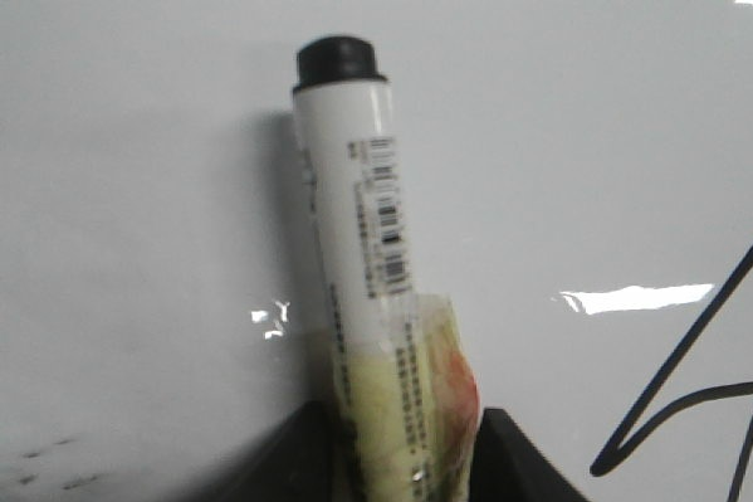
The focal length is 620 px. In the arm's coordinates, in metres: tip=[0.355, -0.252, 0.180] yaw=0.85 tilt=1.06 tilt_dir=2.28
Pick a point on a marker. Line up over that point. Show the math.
Marker: pixel (392, 424)
Going straight down, the gripper lands at: (401, 453)
Gap right in the picture ≈ -0.007 m
Gap up in the picture ≈ -0.003 m
Picture right, in the arm's axes = (cos(yaw), sin(yaw)) = (cos(0.85), sin(0.85)) = (0.660, 0.751)
Picture up, in the arm's axes = (-sin(yaw), cos(yaw)) = (-0.751, 0.660)
Move = gap right · picture right + gap up · picture up = -0.007 · (0.660, 0.751) + (-0.003) · (-0.751, 0.660) = (-0.002, -0.007) m
New position = tip + move = (0.355, -0.252) + (-0.002, -0.007) = (0.353, -0.259) m
Distance to move = √((-0.002)² + (-0.007)²) = 0.007 m
Already lined up (within 0.02 m)? 0.007 < 0.02, so yes
